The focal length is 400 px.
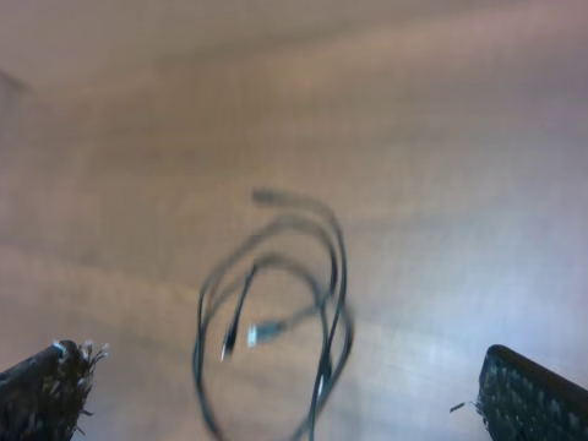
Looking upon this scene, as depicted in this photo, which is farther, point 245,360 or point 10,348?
point 10,348

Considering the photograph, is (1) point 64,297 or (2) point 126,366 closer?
(2) point 126,366

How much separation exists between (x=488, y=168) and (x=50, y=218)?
2.340 feet

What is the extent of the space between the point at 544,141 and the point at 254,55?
0.410 m

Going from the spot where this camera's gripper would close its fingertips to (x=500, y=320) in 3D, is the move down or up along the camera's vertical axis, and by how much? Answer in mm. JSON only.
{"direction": "down", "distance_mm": 52}

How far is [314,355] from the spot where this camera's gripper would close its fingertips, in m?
0.333

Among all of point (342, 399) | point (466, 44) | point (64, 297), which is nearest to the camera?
point (342, 399)

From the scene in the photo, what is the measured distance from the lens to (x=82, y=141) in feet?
2.446

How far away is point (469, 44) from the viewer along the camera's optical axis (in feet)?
1.441

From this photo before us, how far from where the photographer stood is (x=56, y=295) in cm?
63.7

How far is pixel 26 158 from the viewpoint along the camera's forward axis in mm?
831

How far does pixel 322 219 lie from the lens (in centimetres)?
45.6

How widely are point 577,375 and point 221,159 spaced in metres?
0.459

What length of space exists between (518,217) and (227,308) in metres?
0.326

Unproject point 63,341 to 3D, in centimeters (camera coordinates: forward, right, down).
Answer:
(59.7, -35.2, 18.4)

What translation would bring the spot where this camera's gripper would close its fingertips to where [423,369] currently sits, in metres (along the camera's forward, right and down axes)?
(0.265, 0.118, 0.100)

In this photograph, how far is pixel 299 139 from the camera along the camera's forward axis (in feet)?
1.665

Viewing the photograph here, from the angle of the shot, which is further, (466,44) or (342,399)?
(466,44)

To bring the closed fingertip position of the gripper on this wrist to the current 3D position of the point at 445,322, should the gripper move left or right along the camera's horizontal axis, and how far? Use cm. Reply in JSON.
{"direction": "right", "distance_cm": 13.9}

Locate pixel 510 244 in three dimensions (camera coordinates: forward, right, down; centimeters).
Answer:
(35.9, 19.5, 2.2)

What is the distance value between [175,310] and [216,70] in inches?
14.78

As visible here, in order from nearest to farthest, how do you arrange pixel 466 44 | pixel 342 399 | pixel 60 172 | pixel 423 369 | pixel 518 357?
pixel 518 357 → pixel 423 369 → pixel 342 399 → pixel 466 44 → pixel 60 172

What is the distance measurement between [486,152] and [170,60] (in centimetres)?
55.1

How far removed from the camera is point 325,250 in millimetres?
442

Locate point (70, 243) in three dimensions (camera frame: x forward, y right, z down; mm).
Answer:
(664, -378, 38)

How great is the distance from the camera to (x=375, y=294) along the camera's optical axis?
40.1cm

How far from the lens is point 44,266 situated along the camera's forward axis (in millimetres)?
679
